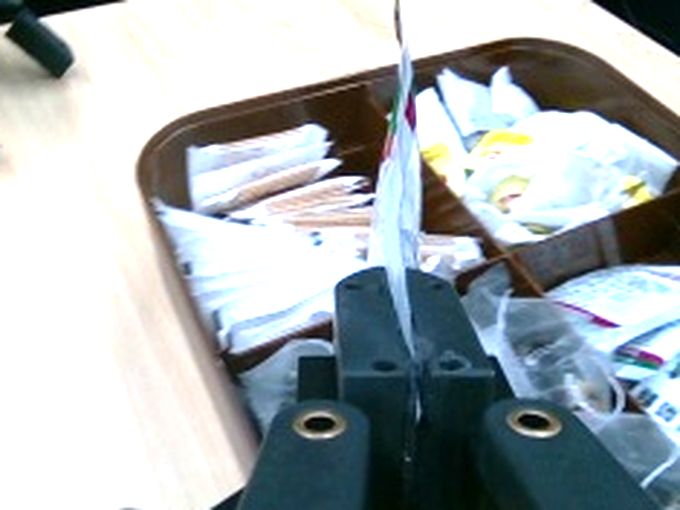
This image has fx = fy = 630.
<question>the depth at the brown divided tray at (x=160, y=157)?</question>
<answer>About 0.281 m from the camera.</answer>
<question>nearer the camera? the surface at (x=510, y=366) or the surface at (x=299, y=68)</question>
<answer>The surface at (x=510, y=366) is the nearer one.</answer>
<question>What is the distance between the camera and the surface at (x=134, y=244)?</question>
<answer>Somewhere near 0.321 m.</answer>
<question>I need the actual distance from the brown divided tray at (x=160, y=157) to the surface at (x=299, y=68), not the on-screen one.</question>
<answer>~0.185 m</answer>
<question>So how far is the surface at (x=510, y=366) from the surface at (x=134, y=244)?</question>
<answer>It comes to 0.199 m.</answer>
